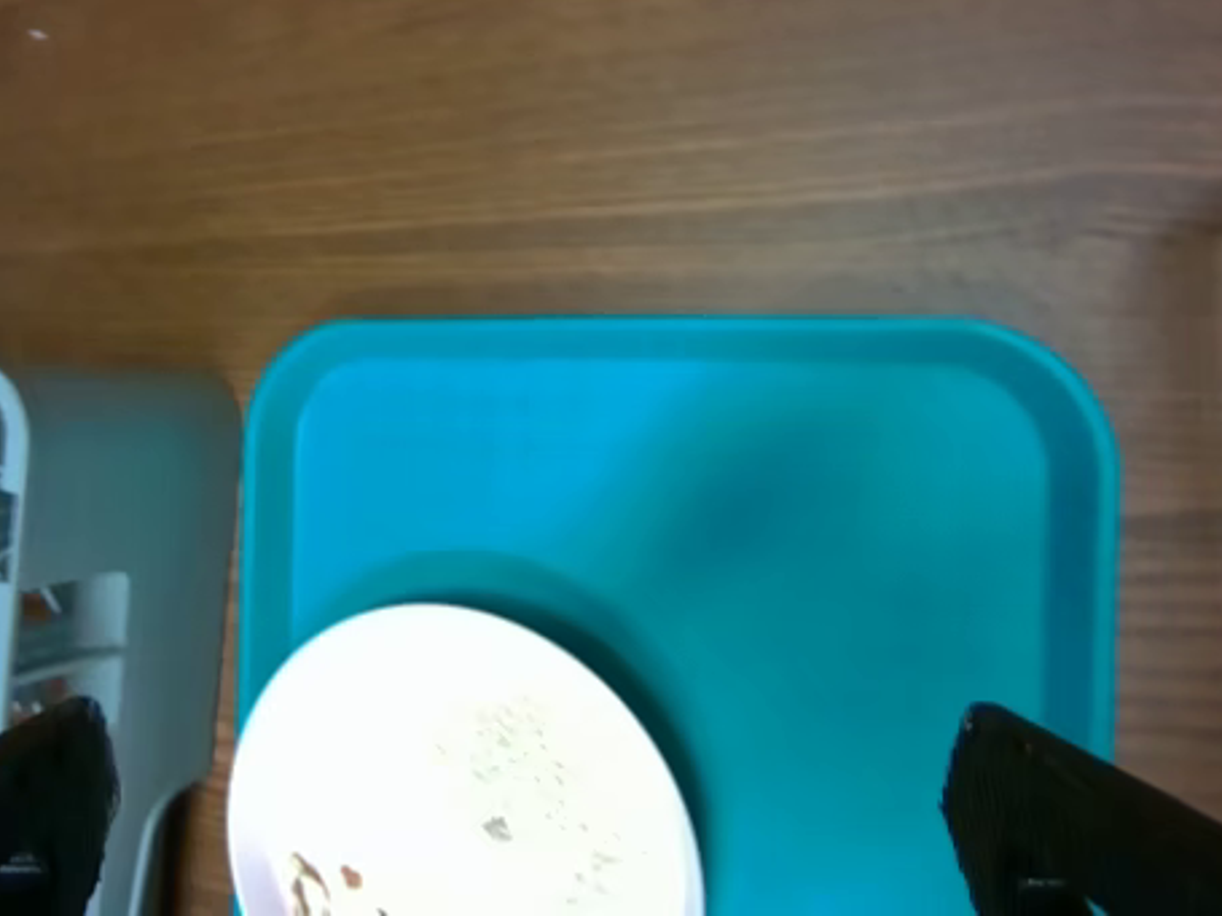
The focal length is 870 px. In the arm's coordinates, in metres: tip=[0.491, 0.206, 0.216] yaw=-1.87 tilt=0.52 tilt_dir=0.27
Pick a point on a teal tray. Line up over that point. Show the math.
Teal tray: at (782, 503)
Spot straight below the gripper: (717, 529)
Error right in the image: about 0.022 m
Error up in the image: about 0.009 m
Image right, in the arm's axes = (cos(yaw), sin(yaw)) = (cos(-1.87), sin(-1.87)) = (-0.295, -0.956)
Image up, in the arm's axes = (-sin(yaw), cos(yaw)) = (0.956, -0.295)
Move = error right * image right + error up * image up = 0.022 * (-0.295, -0.956) + 0.009 * (0.956, -0.295) = (0.002, -0.024) m
New position = tip + move = (0.491, 0.206) + (0.002, -0.024) = (0.493, 0.182) m
Distance to move = sqrt(0.002^2 + (-0.024)^2) = 0.024 m
Lined up to begin with (within 0.02 m)? 0.024 >= 0.02, so no
